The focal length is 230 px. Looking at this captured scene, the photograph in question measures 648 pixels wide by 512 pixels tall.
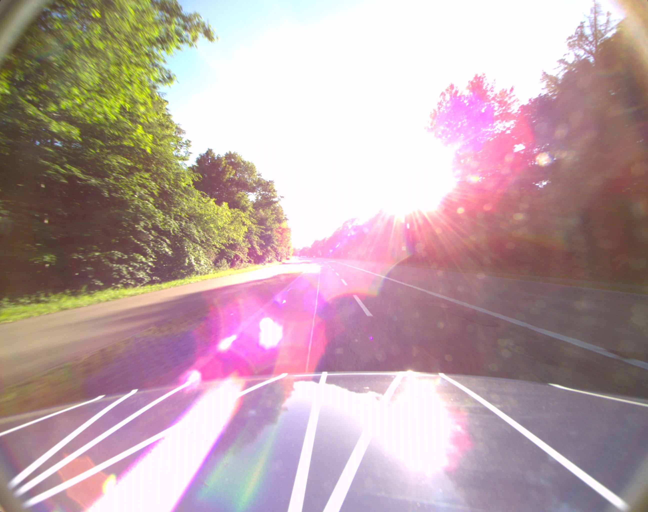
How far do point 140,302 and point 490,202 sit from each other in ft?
81.3

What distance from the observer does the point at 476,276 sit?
15.4m

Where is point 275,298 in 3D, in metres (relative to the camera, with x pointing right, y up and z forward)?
(-2.04, -1.62, 9.33)

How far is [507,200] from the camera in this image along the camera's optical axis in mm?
19847

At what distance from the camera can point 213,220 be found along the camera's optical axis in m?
16.5

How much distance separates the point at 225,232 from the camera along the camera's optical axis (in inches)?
714

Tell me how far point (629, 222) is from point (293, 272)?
72.2ft

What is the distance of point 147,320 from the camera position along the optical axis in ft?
20.2

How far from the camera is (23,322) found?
19.0ft

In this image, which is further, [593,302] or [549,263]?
[549,263]

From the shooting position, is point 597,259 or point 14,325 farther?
point 597,259

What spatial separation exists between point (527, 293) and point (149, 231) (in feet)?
52.3

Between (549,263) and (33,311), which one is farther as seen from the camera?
(549,263)

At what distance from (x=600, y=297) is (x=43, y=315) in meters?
17.0

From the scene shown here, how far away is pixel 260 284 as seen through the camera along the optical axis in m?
13.5

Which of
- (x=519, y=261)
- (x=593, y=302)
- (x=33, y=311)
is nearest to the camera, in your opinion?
(x=33, y=311)

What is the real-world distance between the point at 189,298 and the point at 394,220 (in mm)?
43490

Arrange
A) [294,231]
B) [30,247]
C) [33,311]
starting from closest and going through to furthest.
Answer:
1. [33,311]
2. [30,247]
3. [294,231]

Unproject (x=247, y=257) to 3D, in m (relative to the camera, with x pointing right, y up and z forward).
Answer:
(-10.30, 0.15, 30.26)

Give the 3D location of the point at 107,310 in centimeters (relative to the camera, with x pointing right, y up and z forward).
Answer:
(-688, -164, 718)

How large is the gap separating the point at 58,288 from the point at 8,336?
14.6ft

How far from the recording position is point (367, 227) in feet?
232

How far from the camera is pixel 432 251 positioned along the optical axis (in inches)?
1384
